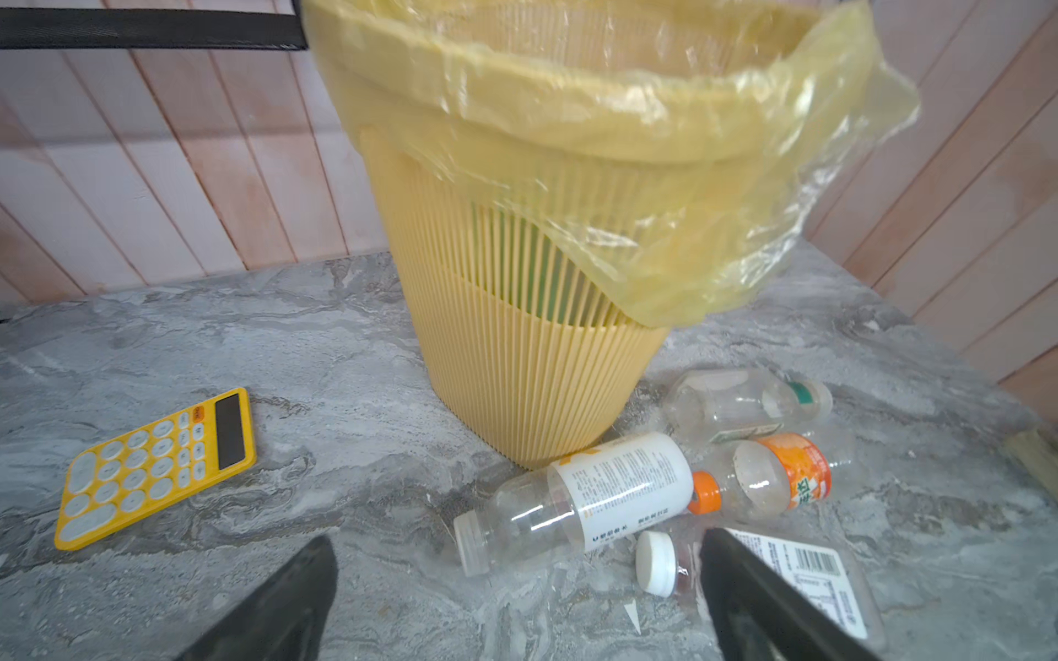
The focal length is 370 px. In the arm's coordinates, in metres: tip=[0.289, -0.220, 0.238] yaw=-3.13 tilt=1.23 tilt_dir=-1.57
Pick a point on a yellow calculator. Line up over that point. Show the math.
Yellow calculator: at (141, 471)
Going straight down, the gripper lands at: (503, 653)
Gap right in the picture ≈ -0.307 m
Gap up in the picture ≈ 0.109 m
Picture right, in the arm's axes = (cos(yaw), sin(yaw)) = (cos(-3.13), sin(-3.13)) = (-1.000, -0.012)
Picture up, in the arm's axes = (-sin(yaw), cos(yaw)) = (0.012, -1.000)
Move = gap right × picture right + gap up × picture up = -0.307 × (-1.000, -0.012) + 0.109 × (0.012, -1.000) = (0.308, -0.105) m
New position = tip + move = (0.289, -0.220) + (0.308, -0.105) = (0.597, -0.325) m
Distance to move = √(0.308² + (-0.105)²) = 0.325 m
Already lined up (within 0.02 m)? 0.325 ≥ 0.02, so no
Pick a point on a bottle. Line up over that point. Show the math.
Bottle: at (722, 405)
Going straight down, the gripper lands at: (503, 653)
Gap right in the picture ≈ 0.187 m
Gap up in the picture ≈ 0.157 m
Picture right, in the arm's axes = (cos(yaw), sin(yaw)) = (cos(-3.13), sin(-3.13)) = (-1.000, -0.012)
Picture up, in the arm's axes = (-sin(yaw), cos(yaw)) = (0.012, -1.000)
Move = gap right × picture right + gap up × picture up = 0.187 × (-1.000, -0.012) + 0.157 × (0.012, -1.000) = (-0.185, -0.159) m
New position = tip + move = (0.289, -0.220) + (-0.185, -0.159) = (0.104, -0.379) m
Distance to move = √((-0.185)² + (-0.159)²) = 0.244 m
Already lined up (within 0.02 m)? 0.244 ≥ 0.02, so no
